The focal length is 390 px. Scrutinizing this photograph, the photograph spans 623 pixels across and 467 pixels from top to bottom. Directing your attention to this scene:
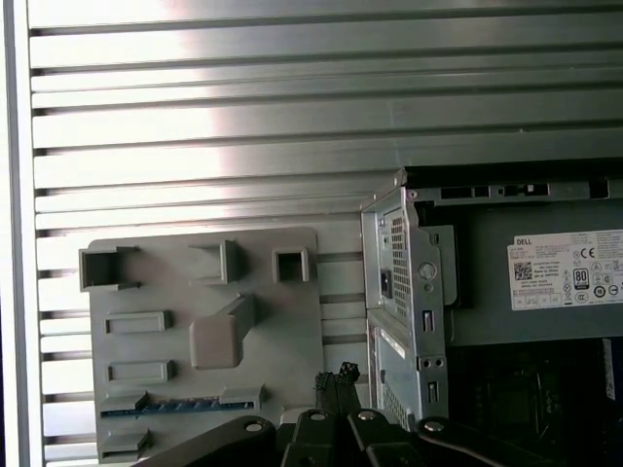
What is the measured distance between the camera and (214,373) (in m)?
0.363

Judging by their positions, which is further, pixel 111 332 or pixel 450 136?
pixel 450 136

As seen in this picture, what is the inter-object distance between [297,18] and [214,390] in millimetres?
371

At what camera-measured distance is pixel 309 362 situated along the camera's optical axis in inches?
14.41

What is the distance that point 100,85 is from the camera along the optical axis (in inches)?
14.86

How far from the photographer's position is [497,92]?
0.383 metres

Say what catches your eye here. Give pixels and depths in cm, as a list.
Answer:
- ram [180,404]: 35.5 cm

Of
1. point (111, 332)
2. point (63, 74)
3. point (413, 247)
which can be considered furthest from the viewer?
point (63, 74)

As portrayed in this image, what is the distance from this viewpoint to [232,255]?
351 millimetres

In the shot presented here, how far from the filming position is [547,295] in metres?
0.220

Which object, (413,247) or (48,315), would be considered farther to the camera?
(48,315)

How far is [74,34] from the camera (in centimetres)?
37.9

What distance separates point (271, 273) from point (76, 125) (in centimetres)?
24.1

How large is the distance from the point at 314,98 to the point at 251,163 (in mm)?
90

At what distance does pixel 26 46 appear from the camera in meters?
0.378

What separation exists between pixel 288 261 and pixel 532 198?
0.208 meters

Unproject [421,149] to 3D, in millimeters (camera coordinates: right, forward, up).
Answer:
(110, 380, 88)

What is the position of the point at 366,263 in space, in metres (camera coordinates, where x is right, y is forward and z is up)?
(0.053, 0.365, -0.023)
